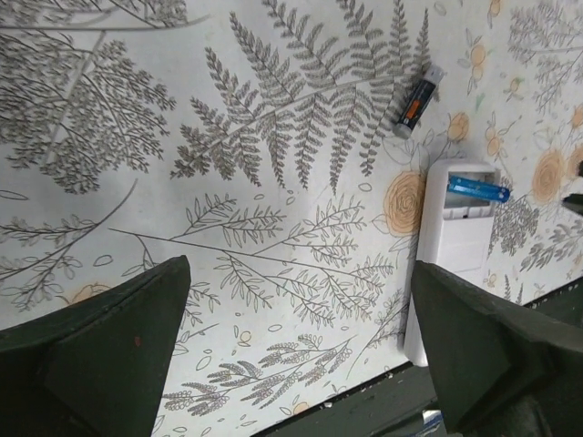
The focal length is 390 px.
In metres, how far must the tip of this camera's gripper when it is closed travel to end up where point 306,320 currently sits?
0.077

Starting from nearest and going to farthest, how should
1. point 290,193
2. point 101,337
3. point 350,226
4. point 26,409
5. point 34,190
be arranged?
point 26,409, point 101,337, point 34,190, point 290,193, point 350,226

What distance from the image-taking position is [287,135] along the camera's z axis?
0.185 m

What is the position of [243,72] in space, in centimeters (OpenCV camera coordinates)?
(-2.0, -6.3, 16.9)

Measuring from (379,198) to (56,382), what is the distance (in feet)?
0.592

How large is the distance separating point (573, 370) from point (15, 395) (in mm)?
88

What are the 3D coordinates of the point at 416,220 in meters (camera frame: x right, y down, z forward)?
(0.077, 0.001, 0.239)

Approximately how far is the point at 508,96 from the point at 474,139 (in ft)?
0.135

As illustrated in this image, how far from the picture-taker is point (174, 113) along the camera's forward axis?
0.160 m

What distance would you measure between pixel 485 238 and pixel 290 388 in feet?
0.502

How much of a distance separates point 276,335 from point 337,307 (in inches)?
1.56

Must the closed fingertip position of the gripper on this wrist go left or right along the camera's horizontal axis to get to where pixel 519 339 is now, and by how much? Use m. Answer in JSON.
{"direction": "right", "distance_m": 0.041}

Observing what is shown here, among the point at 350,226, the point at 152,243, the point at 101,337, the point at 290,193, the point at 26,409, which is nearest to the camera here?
the point at 26,409

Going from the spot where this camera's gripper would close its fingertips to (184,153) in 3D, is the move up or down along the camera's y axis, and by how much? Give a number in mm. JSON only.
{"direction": "up", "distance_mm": 47}

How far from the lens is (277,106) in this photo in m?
0.180

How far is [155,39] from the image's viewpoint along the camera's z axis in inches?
5.94

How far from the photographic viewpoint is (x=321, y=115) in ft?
0.629

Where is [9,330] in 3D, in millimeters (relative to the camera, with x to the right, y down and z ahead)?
(-59, 24, 84)

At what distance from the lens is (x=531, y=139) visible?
0.276 m

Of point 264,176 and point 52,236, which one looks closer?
point 52,236

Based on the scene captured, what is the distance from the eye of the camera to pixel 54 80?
139 mm

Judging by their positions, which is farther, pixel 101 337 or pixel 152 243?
pixel 152 243

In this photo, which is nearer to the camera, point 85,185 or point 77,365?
point 77,365

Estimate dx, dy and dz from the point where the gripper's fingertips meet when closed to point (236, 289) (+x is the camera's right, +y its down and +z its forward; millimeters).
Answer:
(-30, 14, 43)

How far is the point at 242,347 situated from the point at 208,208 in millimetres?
76

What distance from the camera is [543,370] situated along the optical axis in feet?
0.219

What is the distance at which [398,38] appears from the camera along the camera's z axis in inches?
7.96
